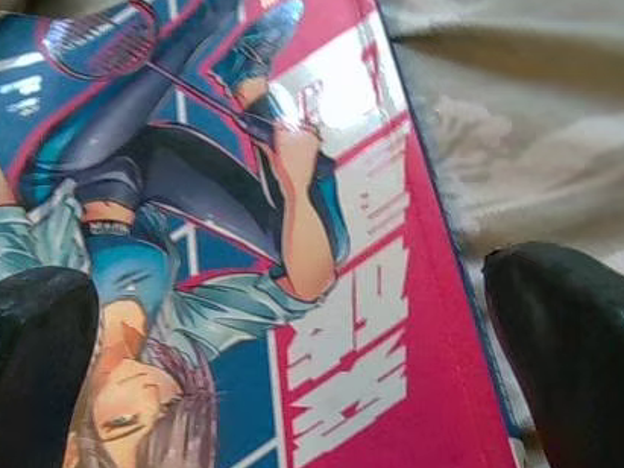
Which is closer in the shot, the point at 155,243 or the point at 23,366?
the point at 23,366

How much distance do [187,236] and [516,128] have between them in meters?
0.098

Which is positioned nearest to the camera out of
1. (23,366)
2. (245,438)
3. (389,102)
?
(23,366)

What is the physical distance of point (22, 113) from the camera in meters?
0.218

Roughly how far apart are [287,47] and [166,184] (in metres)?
0.061

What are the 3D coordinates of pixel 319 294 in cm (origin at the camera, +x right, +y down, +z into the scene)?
(0.2, 1.6, 15.8)

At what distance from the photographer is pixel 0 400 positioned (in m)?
0.063

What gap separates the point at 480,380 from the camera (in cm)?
13.7

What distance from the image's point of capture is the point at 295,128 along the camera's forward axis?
186 mm

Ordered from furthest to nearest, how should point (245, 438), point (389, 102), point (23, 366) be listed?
point (389, 102)
point (245, 438)
point (23, 366)

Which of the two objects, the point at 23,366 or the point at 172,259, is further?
the point at 172,259

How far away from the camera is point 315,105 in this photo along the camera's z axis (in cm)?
18.9

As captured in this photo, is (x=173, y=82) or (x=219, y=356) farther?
(x=173, y=82)

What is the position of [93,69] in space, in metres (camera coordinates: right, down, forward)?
(-0.080, -0.060, 0.222)

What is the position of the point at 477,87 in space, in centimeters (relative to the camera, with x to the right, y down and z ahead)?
(4.8, -4.3, 18.3)

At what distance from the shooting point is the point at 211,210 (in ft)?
0.587

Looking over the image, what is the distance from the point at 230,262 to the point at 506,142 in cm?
8.3

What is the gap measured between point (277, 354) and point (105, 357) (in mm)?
49

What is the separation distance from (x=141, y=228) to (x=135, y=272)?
0.015m

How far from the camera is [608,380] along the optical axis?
0.070 metres

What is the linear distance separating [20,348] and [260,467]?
87 millimetres

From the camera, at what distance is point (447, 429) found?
5.29 inches

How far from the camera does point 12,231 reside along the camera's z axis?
19.3cm
